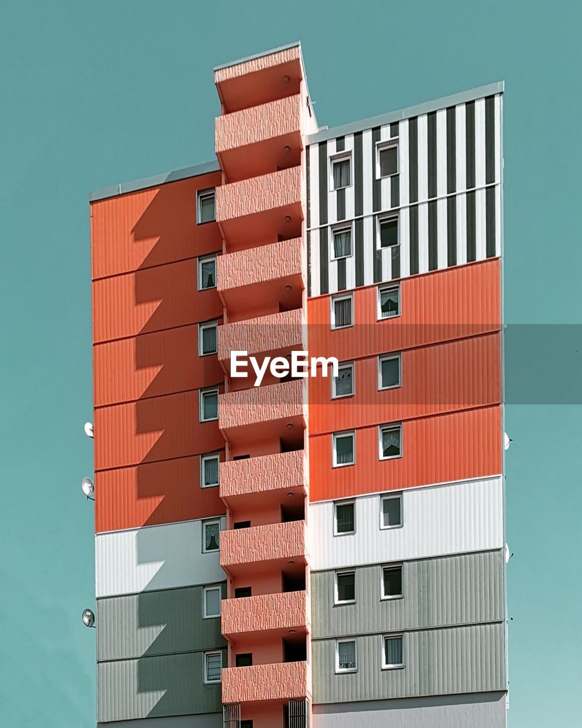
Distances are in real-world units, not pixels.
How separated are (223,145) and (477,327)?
1290 centimetres

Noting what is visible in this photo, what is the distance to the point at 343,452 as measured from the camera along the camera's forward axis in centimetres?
5375

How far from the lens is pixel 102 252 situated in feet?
198

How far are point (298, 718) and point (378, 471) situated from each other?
30.3 feet

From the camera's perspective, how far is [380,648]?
167ft

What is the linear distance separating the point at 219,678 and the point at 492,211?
1994 centimetres

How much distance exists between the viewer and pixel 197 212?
58844 millimetres

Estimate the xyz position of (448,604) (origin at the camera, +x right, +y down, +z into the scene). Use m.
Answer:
(5.52, 8.42, 50.59)

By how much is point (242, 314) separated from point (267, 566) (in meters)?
10.2

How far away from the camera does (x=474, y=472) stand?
51.3 metres

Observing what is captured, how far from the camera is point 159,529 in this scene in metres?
55.9

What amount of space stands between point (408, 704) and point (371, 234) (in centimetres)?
1746

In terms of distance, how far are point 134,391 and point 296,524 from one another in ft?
31.4

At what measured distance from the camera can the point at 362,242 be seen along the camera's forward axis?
55.1 m

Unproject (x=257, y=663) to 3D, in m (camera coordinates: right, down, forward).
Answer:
(-1.24, 10.94, 52.84)

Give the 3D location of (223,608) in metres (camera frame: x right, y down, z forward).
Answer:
(-2.45, 8.90, 52.69)

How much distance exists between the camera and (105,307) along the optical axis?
5950cm

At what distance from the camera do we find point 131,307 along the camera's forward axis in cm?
5891
